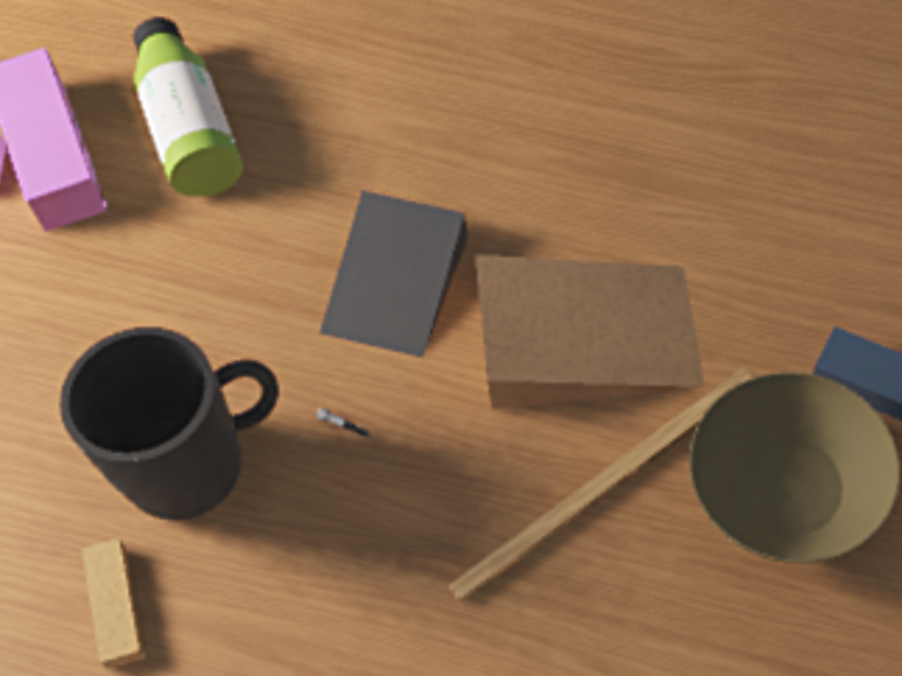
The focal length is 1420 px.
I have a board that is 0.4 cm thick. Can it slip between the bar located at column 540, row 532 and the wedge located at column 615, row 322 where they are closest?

Yes

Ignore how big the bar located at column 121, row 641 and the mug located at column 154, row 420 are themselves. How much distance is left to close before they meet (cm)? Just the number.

2.0

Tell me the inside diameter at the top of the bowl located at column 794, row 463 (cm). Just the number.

11.1

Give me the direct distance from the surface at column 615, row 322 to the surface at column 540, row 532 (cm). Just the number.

13.6

